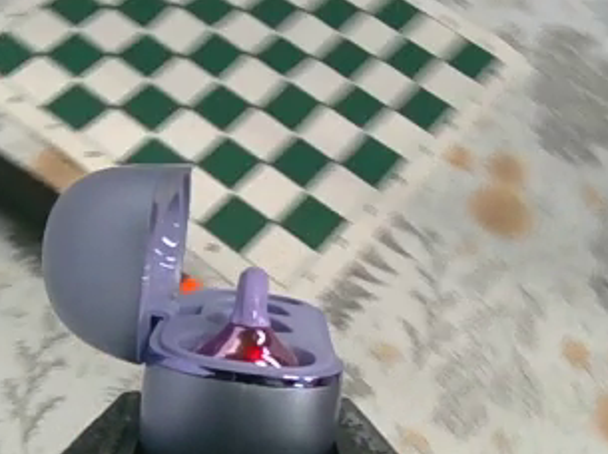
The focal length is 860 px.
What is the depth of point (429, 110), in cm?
66.6
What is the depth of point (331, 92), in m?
0.66
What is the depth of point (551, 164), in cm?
65.6
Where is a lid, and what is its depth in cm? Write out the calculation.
Position in the image: (116, 227)
Edge pixels: (99, 348), (125, 165)
Span in pixels = √((125 − 99)² + (348 − 165)²) = 185 px
Actual span ≈ 2.4 cm
Depth = focal length × actual span ÷ span in pixels = 860 × 2.4 ÷ 185 = 11.2 cm
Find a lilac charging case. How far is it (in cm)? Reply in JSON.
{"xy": [240, 419], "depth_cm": 10.8}
